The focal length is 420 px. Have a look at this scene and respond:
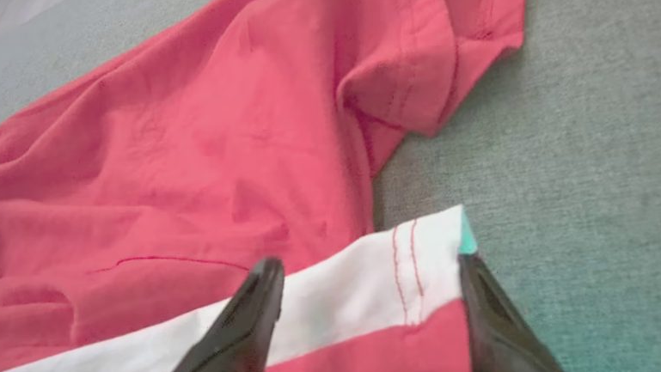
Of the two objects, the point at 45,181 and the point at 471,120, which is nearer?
the point at 471,120

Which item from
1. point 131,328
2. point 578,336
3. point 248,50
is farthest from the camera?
point 248,50

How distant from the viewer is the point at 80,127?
0.696 feet

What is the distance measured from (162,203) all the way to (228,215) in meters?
0.037

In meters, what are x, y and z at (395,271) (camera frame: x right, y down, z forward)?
(0.017, 0.022, 0.107)

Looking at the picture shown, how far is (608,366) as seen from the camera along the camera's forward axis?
10.4 cm

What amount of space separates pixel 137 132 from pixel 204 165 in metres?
0.051

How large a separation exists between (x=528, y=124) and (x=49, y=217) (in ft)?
0.655

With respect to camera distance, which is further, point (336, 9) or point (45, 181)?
point (45, 181)

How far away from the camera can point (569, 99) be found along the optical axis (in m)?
0.140

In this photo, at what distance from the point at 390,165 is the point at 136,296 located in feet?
0.320

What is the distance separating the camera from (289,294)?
0.387 ft

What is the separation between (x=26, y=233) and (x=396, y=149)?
0.566 feet

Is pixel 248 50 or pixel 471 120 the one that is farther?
pixel 248 50

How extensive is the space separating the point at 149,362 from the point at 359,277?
71 millimetres

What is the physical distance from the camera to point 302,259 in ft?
0.433

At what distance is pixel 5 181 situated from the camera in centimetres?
20.8

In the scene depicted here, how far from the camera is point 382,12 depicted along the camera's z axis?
0.163 meters

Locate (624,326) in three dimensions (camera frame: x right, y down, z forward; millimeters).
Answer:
(80, 38, 106)

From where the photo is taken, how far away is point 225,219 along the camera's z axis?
0.159 meters

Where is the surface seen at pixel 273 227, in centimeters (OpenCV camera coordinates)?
(-1.9, 1.4, 14.1)

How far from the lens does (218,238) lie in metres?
0.145

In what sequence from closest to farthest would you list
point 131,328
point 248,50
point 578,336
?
point 578,336 < point 131,328 < point 248,50
